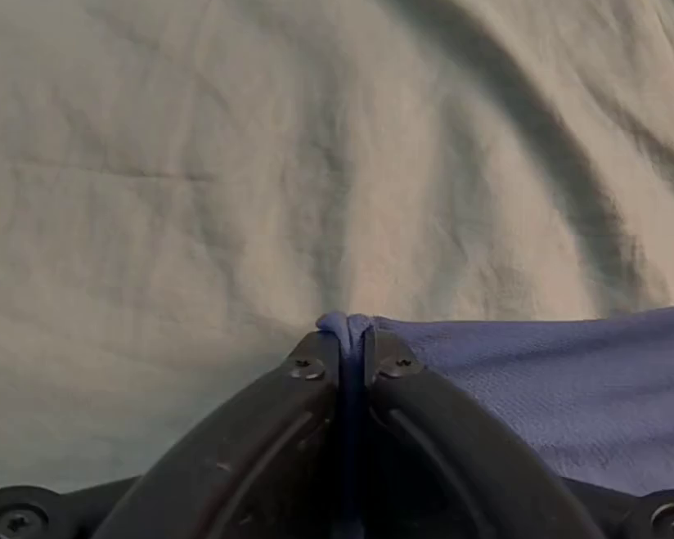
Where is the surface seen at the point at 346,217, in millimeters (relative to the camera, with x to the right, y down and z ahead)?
(3, -16, 139)

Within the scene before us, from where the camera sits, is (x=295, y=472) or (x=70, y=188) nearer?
(x=295, y=472)

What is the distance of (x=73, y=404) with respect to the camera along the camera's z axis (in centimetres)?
12.9

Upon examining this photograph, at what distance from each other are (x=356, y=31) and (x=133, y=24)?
0.320 ft

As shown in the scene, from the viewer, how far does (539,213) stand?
0.442 feet

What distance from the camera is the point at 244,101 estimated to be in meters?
0.15

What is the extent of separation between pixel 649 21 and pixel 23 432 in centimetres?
28.6

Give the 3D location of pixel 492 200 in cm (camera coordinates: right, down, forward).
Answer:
(4.7, -2.0, 13.7)

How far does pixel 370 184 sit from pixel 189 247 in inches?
2.33

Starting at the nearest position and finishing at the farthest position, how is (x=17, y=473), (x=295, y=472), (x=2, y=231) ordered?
(x=295, y=472)
(x=17, y=473)
(x=2, y=231)

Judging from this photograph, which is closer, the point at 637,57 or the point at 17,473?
the point at 17,473

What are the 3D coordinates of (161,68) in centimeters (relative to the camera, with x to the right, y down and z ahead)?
(-6.9, -7.4, 15.9)

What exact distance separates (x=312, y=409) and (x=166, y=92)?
12.7 cm

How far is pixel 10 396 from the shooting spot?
0.425 feet

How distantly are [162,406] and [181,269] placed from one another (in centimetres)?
4.2

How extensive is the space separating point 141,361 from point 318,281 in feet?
0.19

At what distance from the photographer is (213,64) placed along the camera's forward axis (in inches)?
6.24

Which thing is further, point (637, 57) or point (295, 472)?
point (637, 57)

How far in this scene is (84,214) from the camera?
0.14m

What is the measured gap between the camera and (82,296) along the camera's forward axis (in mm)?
138

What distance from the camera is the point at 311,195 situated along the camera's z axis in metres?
0.14

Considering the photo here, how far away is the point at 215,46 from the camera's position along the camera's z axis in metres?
0.16

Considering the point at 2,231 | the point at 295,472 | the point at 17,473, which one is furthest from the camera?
the point at 2,231
